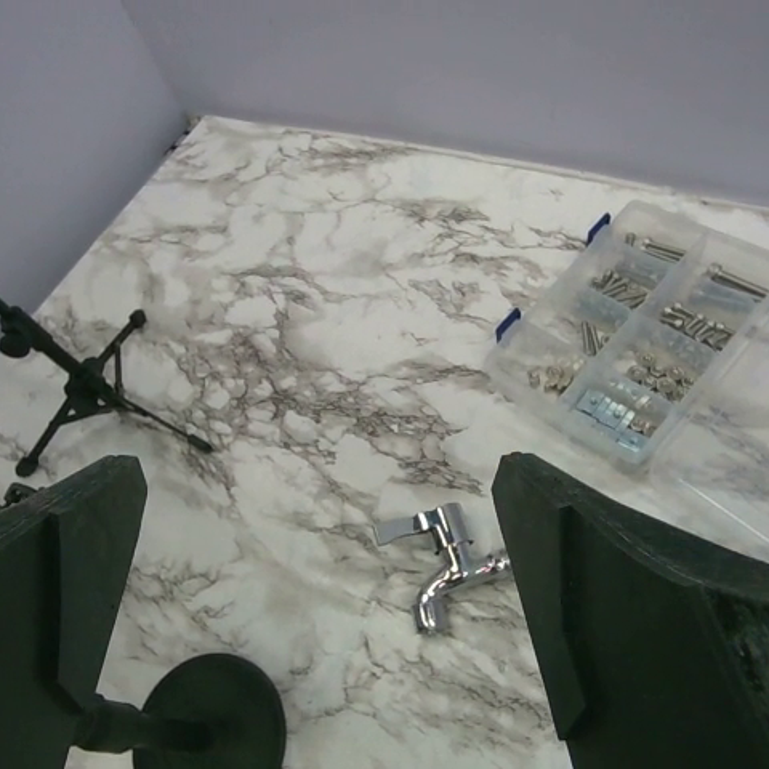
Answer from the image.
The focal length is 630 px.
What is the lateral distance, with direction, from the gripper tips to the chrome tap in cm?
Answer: Probably 8.7 centimetres right.
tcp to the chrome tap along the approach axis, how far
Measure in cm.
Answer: 9.8 centimetres along the approach axis.
